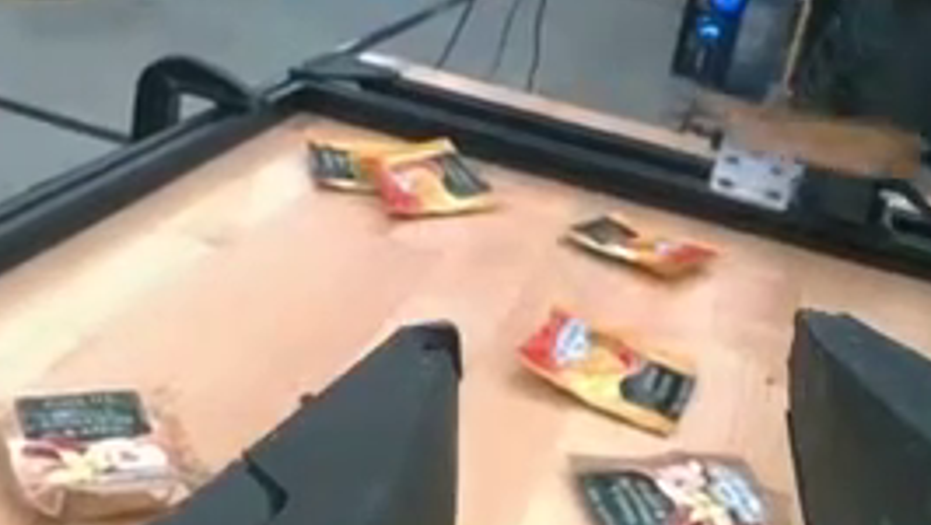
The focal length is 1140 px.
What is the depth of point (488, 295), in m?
0.564
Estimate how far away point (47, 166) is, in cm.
265.3
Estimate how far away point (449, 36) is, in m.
4.027
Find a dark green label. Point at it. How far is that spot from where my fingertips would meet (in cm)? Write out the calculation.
Where the fingertips would meet: at (615, 346), depth ≈ 11.0 cm
Dark green label: at (99, 414), depth ≈ 40.7 cm
Ahead = object depth − fingertip depth = 40.7 − 11.0 = 29.7 cm
Right of the fingertips ≈ -15.8 cm
Down from the fingertips ≈ 7.7 cm
Straight-line distance = √(ahead² + right² + down²) = √(29.7² + (-15.8)² + 7.7²) = 34.5 cm
